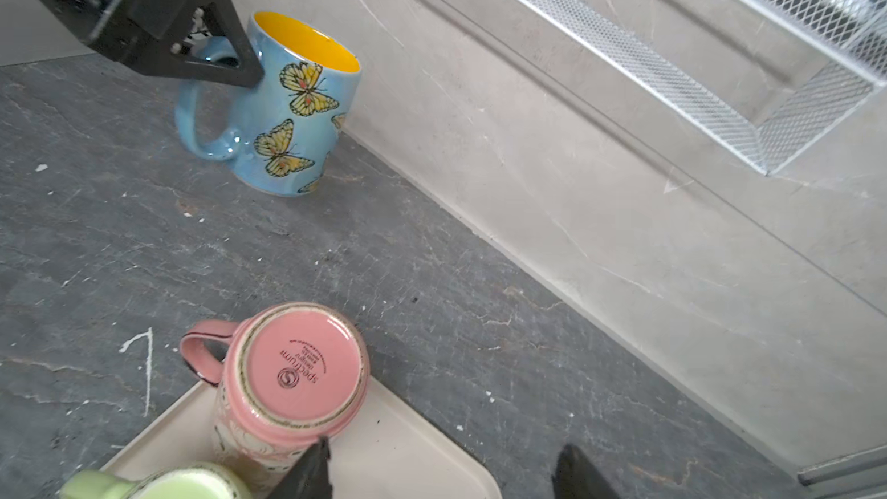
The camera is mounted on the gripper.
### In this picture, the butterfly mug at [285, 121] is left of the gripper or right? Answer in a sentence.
For the butterfly mug at [285, 121], it's left.

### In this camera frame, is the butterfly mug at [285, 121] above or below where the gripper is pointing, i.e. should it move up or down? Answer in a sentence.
The answer is up.

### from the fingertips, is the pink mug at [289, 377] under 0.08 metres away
Nope.

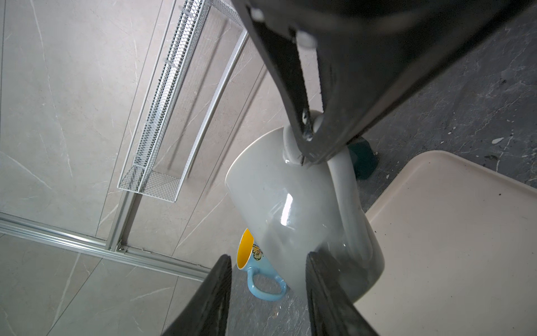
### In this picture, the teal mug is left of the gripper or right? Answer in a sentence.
For the teal mug, it's left.

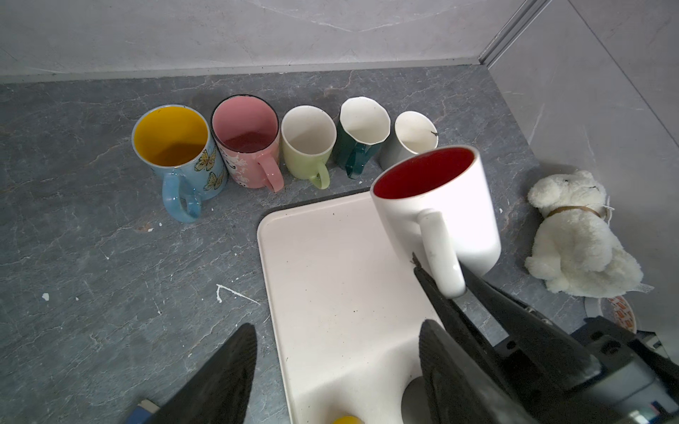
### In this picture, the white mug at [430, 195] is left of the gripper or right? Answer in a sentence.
For the white mug at [430, 195], it's right.

